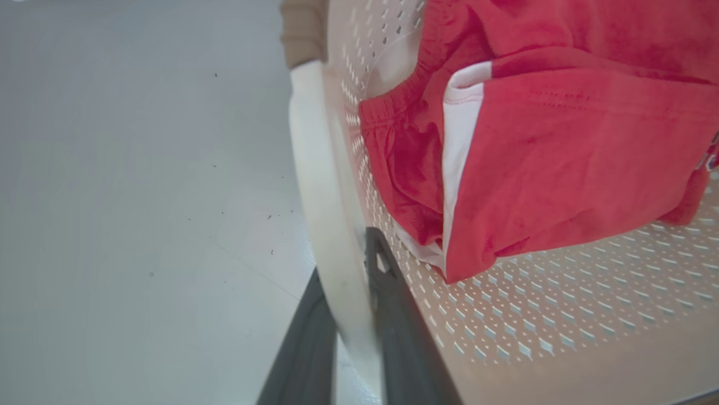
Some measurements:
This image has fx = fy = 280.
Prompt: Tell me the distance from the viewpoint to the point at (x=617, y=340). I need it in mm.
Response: about 153 mm

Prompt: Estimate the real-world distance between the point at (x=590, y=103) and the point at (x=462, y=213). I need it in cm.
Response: about 7.6 cm

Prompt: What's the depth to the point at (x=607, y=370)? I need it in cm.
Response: about 14.1 cm

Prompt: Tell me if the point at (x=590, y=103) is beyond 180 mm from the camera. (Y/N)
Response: N

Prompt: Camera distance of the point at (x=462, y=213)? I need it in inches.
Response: about 6.1 in

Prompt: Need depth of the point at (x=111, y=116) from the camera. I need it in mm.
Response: about 194 mm

